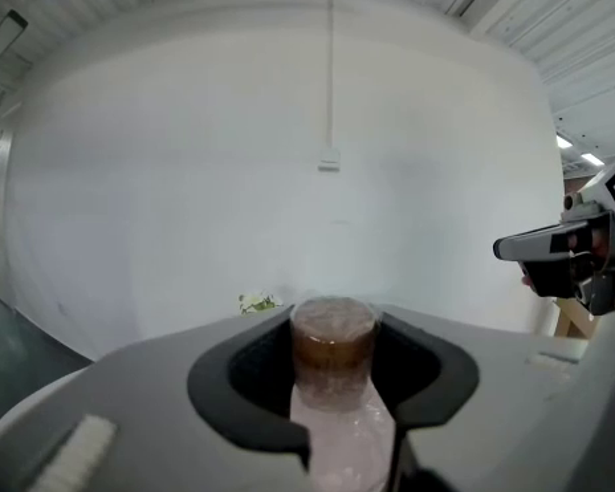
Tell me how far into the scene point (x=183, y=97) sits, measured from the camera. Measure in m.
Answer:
Approximately 0.732 m.
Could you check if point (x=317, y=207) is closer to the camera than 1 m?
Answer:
Yes
